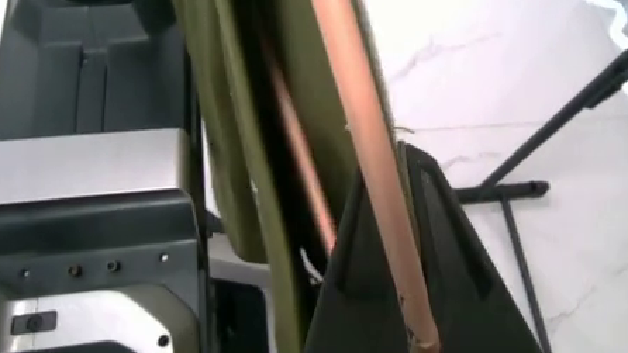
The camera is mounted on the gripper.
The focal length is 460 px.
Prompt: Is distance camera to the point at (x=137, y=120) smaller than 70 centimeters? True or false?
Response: true

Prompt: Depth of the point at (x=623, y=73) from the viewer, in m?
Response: About 0.635 meters.

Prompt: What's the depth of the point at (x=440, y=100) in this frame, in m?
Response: The camera is 1.248 meters from the point at (x=440, y=100).

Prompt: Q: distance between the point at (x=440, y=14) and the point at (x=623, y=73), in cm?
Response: Around 81.9 centimeters, point to point.

